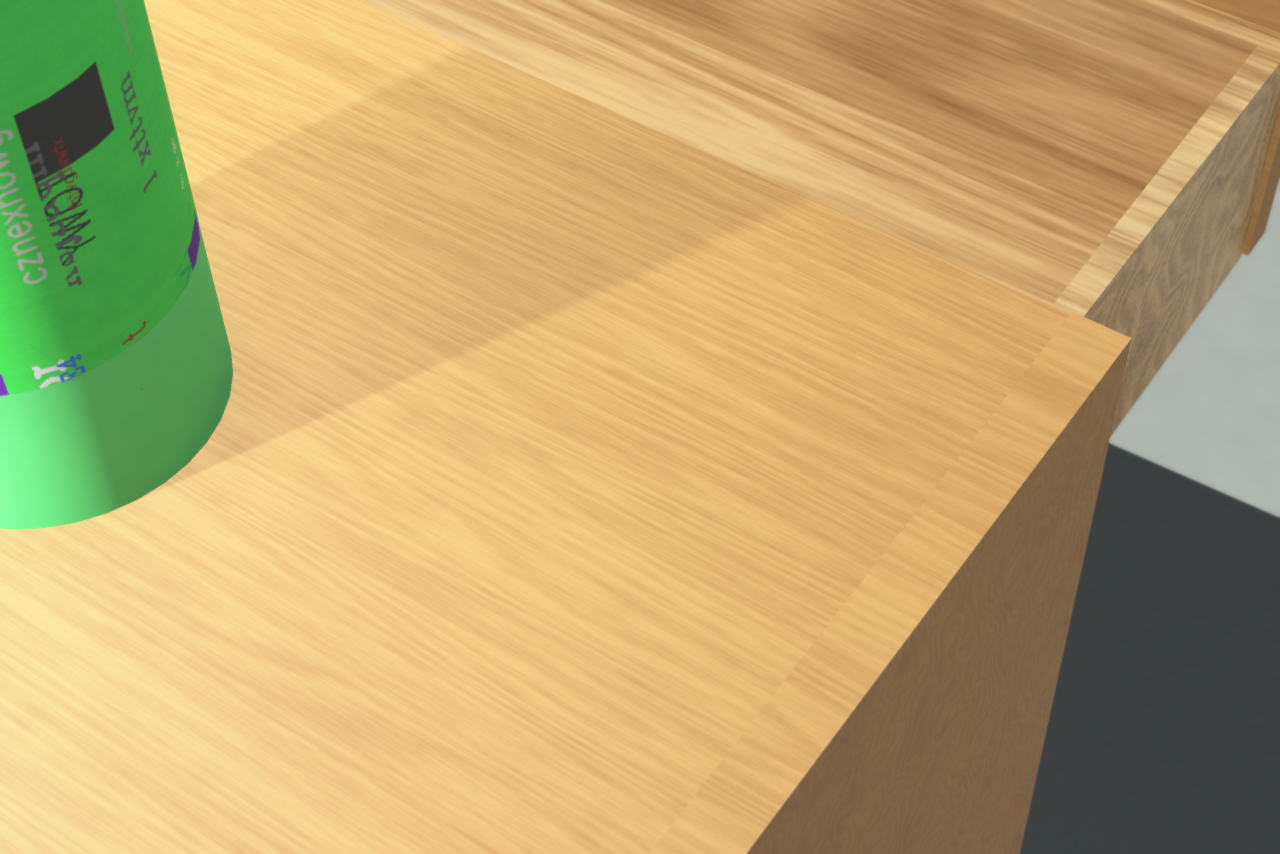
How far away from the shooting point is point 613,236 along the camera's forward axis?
0.483 m

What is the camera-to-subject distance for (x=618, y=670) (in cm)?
40.5

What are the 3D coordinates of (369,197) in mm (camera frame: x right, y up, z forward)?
(-63, 53, 494)

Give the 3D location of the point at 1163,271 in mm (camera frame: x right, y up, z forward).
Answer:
(138, 41, 562)

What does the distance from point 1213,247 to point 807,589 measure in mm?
240

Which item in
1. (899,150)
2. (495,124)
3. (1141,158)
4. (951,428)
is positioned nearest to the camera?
(951,428)

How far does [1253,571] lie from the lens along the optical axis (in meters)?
1.019

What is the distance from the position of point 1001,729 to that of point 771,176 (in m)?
0.214

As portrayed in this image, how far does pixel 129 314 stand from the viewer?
1.327 ft

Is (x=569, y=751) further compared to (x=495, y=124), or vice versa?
(x=495, y=124)

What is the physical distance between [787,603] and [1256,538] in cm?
67.5

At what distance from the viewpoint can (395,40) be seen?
532 millimetres

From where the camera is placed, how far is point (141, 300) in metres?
0.405

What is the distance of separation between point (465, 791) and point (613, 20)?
38.8cm

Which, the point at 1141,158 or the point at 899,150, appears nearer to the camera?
the point at 1141,158

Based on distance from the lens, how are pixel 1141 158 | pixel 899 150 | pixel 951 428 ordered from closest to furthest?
pixel 951 428 < pixel 1141 158 < pixel 899 150

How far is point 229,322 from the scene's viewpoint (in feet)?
1.537

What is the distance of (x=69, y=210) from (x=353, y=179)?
0.413 feet

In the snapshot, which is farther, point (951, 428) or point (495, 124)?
point (495, 124)

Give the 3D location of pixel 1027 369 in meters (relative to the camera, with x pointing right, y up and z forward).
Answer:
(0.083, 0.012, 0.453)

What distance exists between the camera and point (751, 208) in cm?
48.8

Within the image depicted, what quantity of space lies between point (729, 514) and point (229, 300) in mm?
126

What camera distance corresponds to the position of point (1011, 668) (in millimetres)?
501
